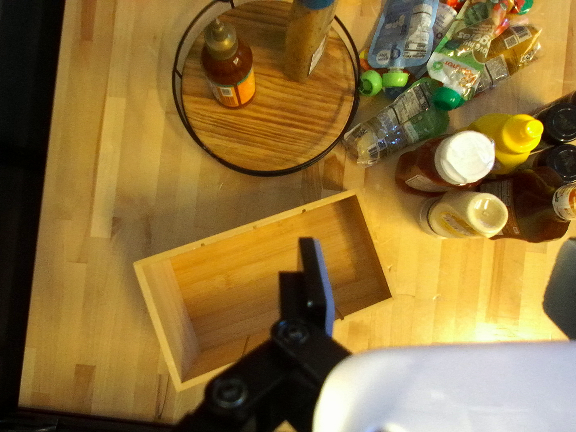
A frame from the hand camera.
Prompt: Pixel x=71, y=65: less than 92 cm from camera?
Response: yes

Prompt: Estimate depth: pixel x=150, y=99. Report lengths in centimetres. Tell me briefly.
Response: Depth: 57.5 cm.

Prompt: Could you estimate how far pixel x=507, y=123 is from the camera, in centimetres? Answer in a sentence.
Response: That's 45.1 cm.

Prompt: Is the gap between the camera and pixel x=119, y=267 smaller than 130 cm?
Response: yes

Prompt: Along the viewing direction, how far away is pixel x=201, y=223, in centimetres? Tell me briefly.
Response: Somewhere near 57.0 cm.

Prompt: camera to pixel x=456, y=41 distance pls
Report lengths in centimetres. Tell me briefly.
Response: Somewhere near 54.0 cm.

Prompt: Compute the depth of pixel x=166, y=208 in camera coordinates. Report lengths in centimetres. Tell me briefly.
Response: About 57.0 cm.

